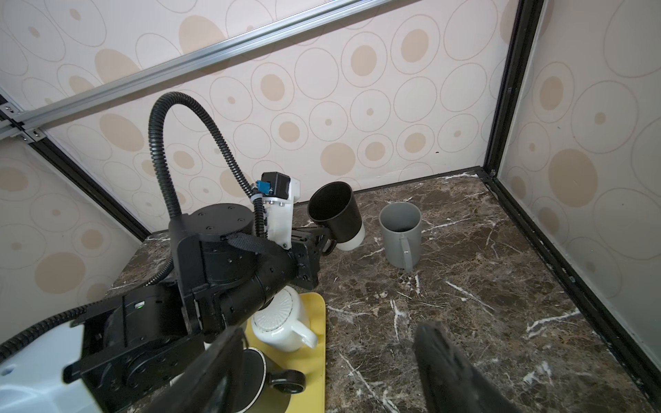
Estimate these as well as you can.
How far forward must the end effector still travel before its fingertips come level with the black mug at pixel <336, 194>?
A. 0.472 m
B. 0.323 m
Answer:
B
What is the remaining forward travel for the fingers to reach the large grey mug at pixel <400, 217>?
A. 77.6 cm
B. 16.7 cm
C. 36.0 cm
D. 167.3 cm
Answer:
C
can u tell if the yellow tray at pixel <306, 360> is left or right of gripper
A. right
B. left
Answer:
B
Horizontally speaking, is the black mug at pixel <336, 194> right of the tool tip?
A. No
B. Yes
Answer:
B
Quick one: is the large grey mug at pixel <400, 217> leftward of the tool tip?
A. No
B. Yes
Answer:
A
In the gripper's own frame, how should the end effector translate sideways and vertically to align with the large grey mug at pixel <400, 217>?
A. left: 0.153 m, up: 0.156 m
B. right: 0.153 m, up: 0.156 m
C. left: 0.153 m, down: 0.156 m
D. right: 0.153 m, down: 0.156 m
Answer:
D
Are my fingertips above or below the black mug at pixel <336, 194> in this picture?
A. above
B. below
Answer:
B
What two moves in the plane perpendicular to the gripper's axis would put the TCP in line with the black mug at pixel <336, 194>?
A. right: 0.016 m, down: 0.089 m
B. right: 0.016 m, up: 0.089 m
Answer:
A
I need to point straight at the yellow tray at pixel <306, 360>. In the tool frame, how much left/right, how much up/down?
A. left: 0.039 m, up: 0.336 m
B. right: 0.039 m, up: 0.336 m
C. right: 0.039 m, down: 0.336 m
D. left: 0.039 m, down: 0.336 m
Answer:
D
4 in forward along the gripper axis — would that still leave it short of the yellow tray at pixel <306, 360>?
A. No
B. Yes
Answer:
B
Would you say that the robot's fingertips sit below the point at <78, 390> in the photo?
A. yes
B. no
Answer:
B
